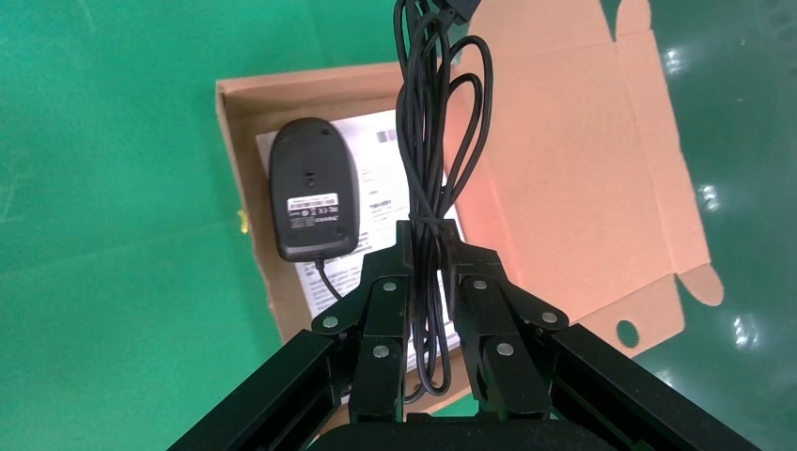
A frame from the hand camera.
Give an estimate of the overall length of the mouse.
3.7 in

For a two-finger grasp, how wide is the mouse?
2.2 in

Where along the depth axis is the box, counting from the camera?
11.5 in

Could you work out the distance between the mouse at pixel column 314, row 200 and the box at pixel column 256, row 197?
2.0 in

